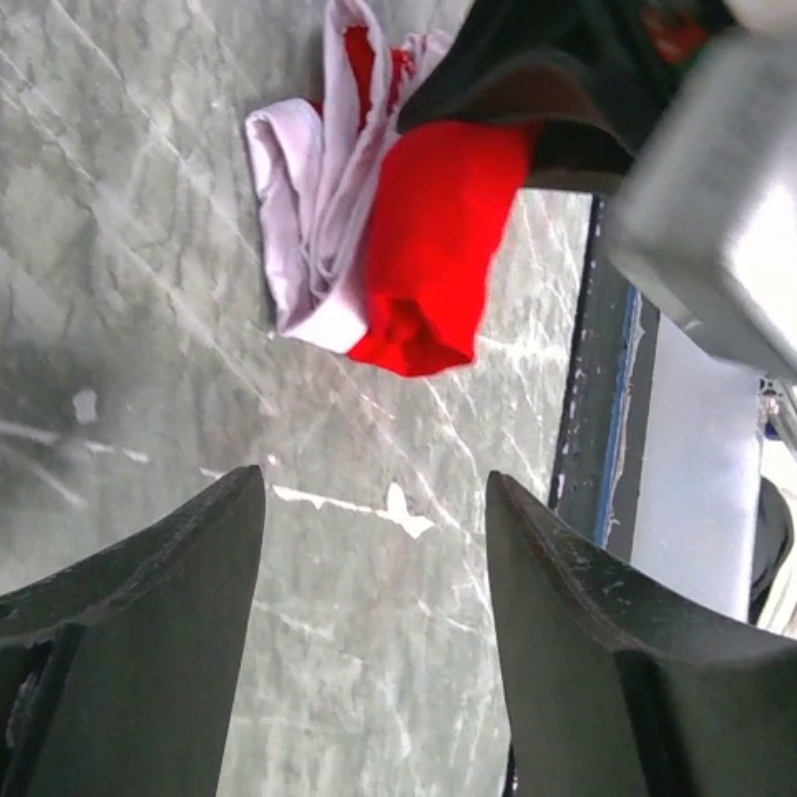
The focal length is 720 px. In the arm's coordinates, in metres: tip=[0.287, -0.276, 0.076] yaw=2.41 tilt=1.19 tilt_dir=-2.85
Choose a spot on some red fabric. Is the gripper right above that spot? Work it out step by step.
Red fabric: at (455, 165)
Going straight down, the gripper lands at: (189, 470)
Error right in the image ≈ 0.049 m
Error up in the image ≈ 0.084 m
Image right, in the arm's axes = (cos(yaw), sin(yaw)) = (cos(2.41), sin(2.41)) = (-0.744, 0.668)
Image up, in the arm's axes = (-sin(yaw), cos(yaw)) = (-0.668, -0.744)
Move = error right * image right + error up * image up = 0.049 * (-0.744, 0.668) + 0.084 * (-0.668, -0.744) = (-0.093, -0.030) m
Target = tip + move = (0.287, -0.276) + (-0.093, -0.030) = (0.194, -0.306) m
Length of the move = sqrt((-0.093)^2 + (-0.030)^2) = 0.098 m
Lined up (within 0.02 m)? 0.098 >= 0.02, so no
